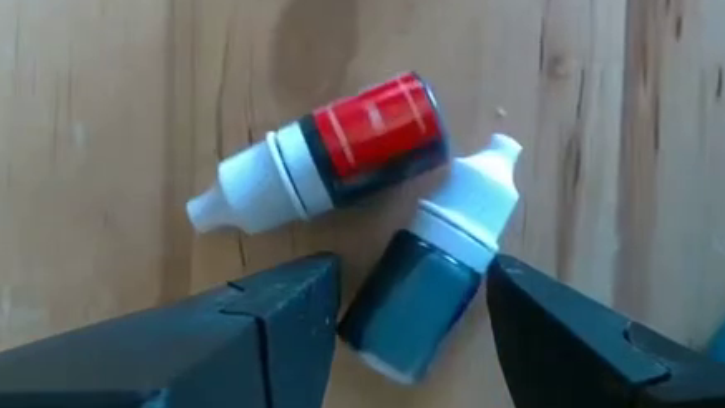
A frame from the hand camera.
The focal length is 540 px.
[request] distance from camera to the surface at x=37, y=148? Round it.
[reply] roughly 0.10 meters
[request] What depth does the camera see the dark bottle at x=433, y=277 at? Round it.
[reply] roughly 0.09 meters
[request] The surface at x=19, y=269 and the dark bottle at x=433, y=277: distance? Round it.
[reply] roughly 0.08 meters
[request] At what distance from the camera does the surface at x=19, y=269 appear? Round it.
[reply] roughly 0.10 meters
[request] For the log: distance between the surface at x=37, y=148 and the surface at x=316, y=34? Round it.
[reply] roughly 0.06 meters
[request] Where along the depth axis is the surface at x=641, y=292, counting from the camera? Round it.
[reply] roughly 0.11 meters
